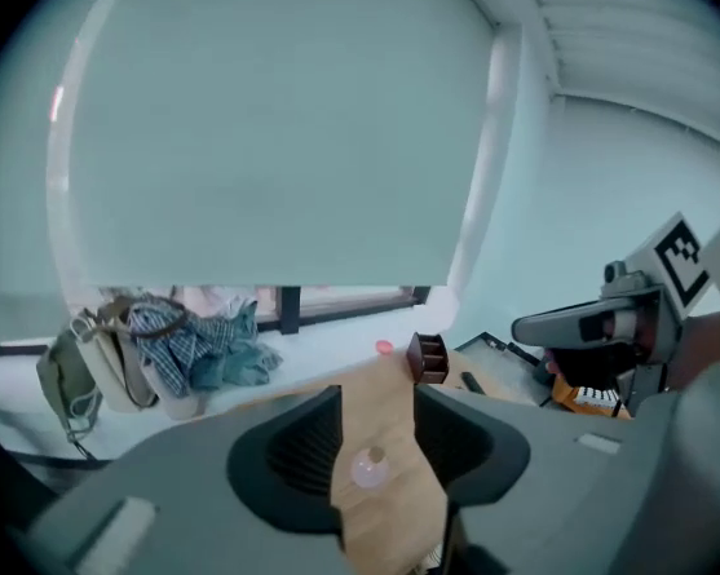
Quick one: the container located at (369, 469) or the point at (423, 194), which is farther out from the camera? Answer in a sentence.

I think the point at (423, 194).

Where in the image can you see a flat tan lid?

No flat tan lid in view, so I can't say.

